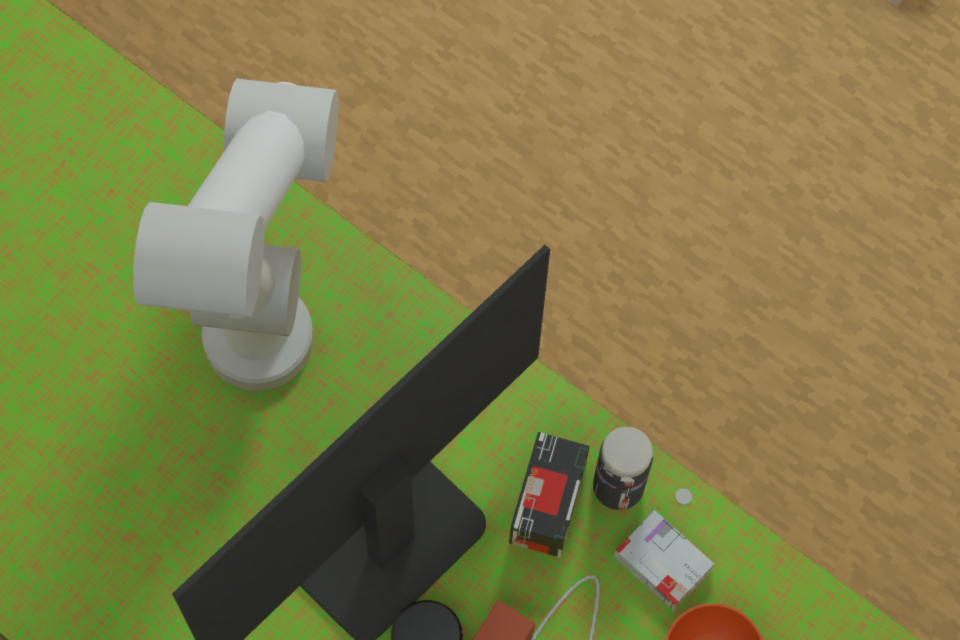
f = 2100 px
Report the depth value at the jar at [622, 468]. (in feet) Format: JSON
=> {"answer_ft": 8.0}
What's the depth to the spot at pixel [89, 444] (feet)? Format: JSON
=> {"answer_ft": 8.5}
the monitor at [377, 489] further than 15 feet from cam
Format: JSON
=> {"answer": false}
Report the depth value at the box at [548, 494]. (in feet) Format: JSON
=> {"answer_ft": 8.2}
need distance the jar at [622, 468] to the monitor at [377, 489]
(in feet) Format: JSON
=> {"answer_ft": 1.0}
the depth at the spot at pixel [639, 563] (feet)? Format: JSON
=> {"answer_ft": 8.2}
